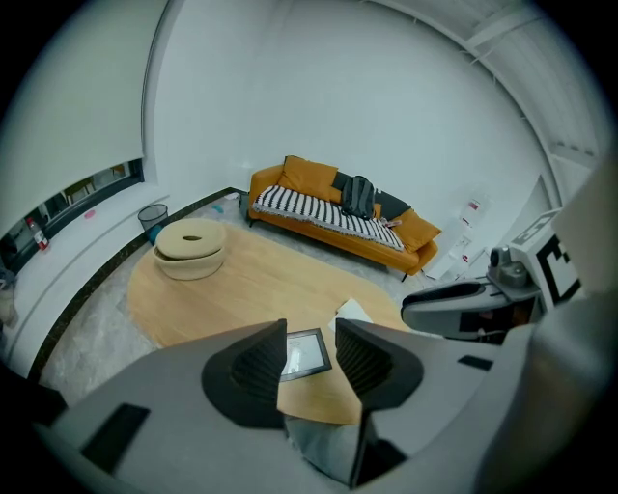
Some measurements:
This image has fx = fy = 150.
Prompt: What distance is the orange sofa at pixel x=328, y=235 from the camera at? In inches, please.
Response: 45.4 in

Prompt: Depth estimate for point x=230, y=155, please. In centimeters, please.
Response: 137.9 cm

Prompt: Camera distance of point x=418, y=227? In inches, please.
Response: 46.0 in

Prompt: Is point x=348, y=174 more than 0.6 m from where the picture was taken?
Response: Yes

